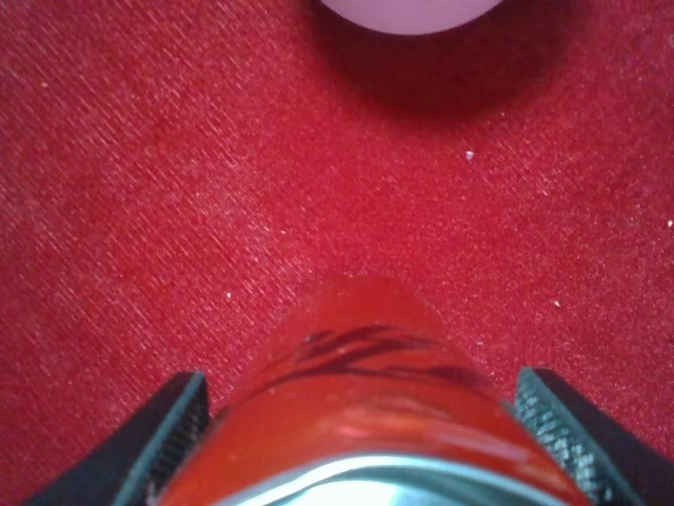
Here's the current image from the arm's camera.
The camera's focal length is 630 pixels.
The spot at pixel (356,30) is 0 in above the table.
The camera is 8 in above the table.
